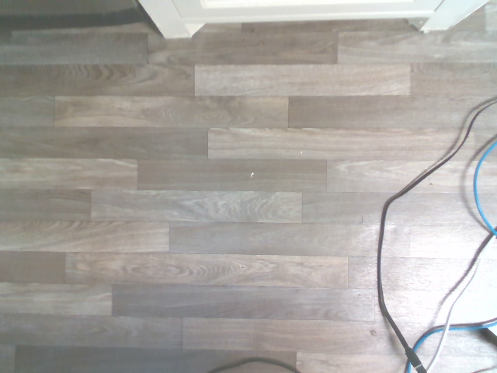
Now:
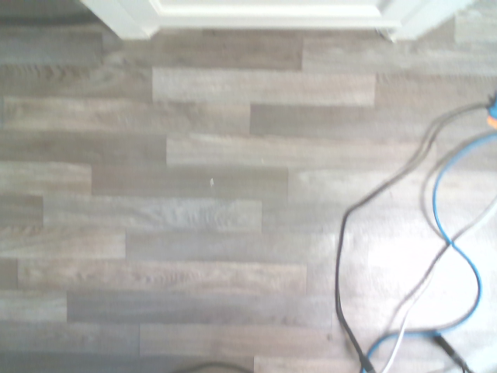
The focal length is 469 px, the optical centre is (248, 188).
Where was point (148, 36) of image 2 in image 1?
[190, 35]
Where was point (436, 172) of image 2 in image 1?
[476, 161]
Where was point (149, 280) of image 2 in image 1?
[192, 273]
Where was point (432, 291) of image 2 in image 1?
[478, 282]
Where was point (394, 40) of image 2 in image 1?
[427, 31]
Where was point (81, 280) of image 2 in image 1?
[127, 274]
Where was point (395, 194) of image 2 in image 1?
[436, 183]
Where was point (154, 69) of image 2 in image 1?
[196, 66]
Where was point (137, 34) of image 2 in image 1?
[181, 33]
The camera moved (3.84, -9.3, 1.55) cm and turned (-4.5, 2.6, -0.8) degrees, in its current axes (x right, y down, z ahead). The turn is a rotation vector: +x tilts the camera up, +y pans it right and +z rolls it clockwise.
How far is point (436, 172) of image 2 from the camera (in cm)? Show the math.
In image 1: (476, 161)
Lens distortion: small
Corrected for the turn = (476, 161) rotated by (4.5, -2.6, 0.8) degrees = (452, 128)
Parallax in y = 128 - 172 = -44 px
Pixels from centre = 128 - 188 = -60 px
Depth = (focal length × move down - pixels from centre × move ahead) / parallax = (469 × (-9.3) - (-60) × 1.55) / (-44) = (-4361.7 - (-93)) / (-44) = -4268.7 / (-44) = 97.0 cm
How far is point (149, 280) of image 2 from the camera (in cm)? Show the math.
In image 1: (192, 273)
Lens distortion: small
Corrected for the turn = (192, 273) rotated by (4.5, -2.6, 0.8) degrees = (170, 235)
Parallax in y = 235 - 280 = -45 px
Pixels from centre = 235 - 188 = 47 px
Depth = (focal length × move down - pixels from centre × move ahead) / parallax = (469 × (-9.3) - 47 × 1.55) / (-45) = (-4361.7 - 72.85) / (-45) = -4434.55 / (-45) = 98.5 cm
